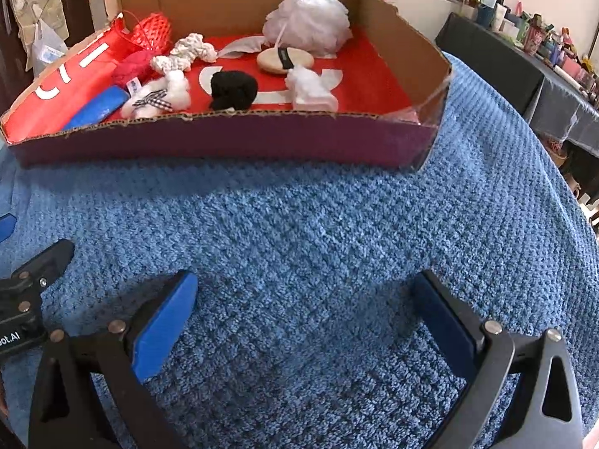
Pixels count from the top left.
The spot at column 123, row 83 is 18 mm above the table.
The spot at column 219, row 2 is 55 mm above the table.
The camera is 104 mm above the table.
